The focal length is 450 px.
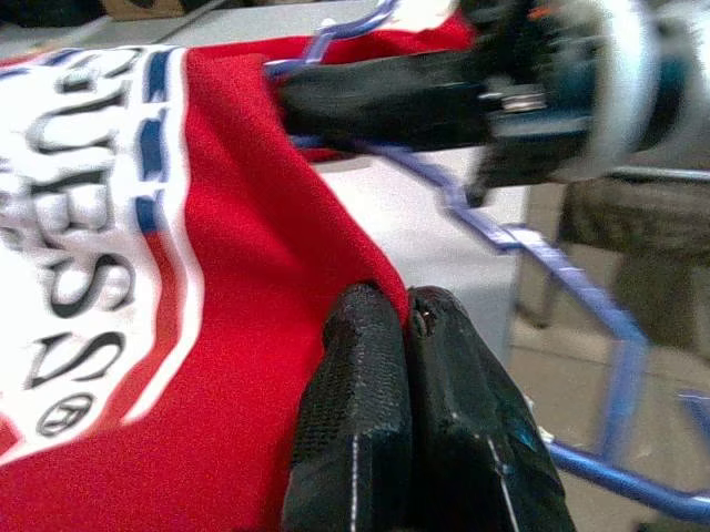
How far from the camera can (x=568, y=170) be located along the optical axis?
156 mm

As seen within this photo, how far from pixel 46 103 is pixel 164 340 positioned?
93 mm

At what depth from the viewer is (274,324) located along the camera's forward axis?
0.407 feet

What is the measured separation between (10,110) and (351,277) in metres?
0.14

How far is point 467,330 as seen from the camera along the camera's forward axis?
7.5cm

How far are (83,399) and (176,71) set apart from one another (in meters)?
0.11

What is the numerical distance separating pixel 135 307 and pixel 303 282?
0.196 ft

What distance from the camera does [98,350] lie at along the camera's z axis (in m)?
0.14

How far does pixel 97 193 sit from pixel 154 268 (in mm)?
31

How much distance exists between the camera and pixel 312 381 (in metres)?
0.07

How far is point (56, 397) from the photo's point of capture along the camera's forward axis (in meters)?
0.14

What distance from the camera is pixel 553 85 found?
0.14 meters

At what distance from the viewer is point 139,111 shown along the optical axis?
0.14 meters

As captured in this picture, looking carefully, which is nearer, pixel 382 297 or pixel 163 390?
pixel 382 297

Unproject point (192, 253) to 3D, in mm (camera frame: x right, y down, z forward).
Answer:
(-49, -4, 132)

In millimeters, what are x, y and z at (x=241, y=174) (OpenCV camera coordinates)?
(-34, -27, 132)

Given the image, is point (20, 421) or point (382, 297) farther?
point (20, 421)

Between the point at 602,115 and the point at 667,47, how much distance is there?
0.082ft

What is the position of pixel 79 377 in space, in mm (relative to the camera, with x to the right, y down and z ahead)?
(-86, 35, 138)

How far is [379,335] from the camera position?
70 mm

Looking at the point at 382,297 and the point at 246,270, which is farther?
the point at 246,270
